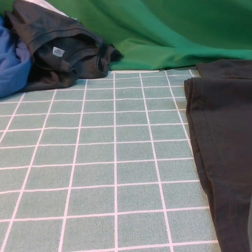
Of point (42,116) and point (226,167), the camera is closer to point (226,167).
Out of point (94,226) and point (16,181), the one further from the camera is point (16,181).
The estimated depth of the green-and-white checked cover near (72,157) from the camera is 37 centimeters.
Looking at point (203,194) and point (173,87), the one further back is point (173,87).
The range from the camera to point (50,190) is 33 centimeters.
Taking depth into account, point (42,116) and the green-and-white checked cover near (72,157) are 11 centimeters apart.
